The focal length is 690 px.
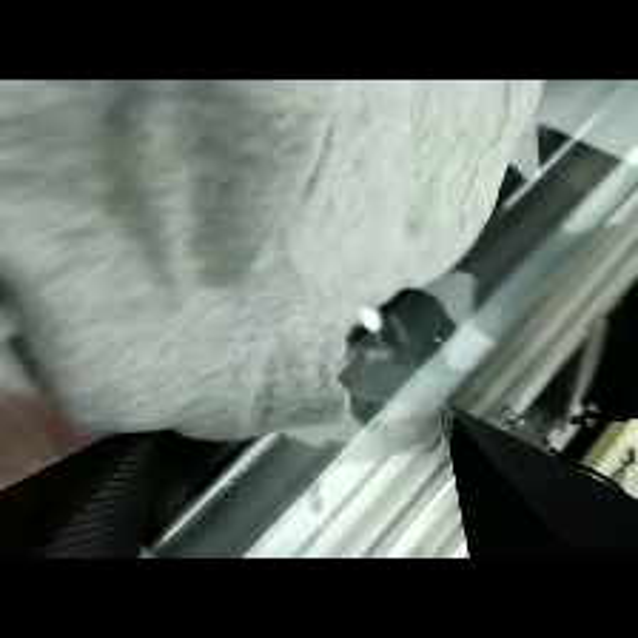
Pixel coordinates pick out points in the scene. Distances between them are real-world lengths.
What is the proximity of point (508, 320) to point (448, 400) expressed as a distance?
0.175 ft

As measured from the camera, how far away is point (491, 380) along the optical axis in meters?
0.387

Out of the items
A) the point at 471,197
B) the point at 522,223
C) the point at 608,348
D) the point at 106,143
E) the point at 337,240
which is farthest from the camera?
the point at 608,348

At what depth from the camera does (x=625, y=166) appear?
380mm

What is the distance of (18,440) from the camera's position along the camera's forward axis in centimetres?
16.8

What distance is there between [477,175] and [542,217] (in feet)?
0.384

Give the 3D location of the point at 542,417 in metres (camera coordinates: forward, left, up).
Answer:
(0.464, -0.167, -0.059)

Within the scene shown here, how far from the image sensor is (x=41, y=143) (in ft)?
0.423

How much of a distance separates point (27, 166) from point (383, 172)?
105 mm

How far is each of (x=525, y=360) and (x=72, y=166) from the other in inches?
12.84

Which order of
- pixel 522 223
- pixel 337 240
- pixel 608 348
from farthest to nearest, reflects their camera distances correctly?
pixel 608 348 > pixel 522 223 > pixel 337 240

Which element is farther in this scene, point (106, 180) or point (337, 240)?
point (337, 240)

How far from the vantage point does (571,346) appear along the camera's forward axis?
421mm

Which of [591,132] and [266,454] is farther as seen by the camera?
[591,132]

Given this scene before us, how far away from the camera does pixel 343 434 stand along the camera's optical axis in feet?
0.942

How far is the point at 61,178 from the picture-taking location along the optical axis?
0.442 feet

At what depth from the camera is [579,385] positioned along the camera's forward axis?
484 mm

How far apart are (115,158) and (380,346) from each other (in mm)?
180

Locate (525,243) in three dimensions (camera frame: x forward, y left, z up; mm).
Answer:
(339, -113, 43)

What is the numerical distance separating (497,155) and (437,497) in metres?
0.196

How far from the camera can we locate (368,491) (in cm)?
32.9

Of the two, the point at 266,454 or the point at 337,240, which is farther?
the point at 266,454

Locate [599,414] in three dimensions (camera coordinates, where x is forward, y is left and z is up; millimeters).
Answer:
(562, -249, -69)
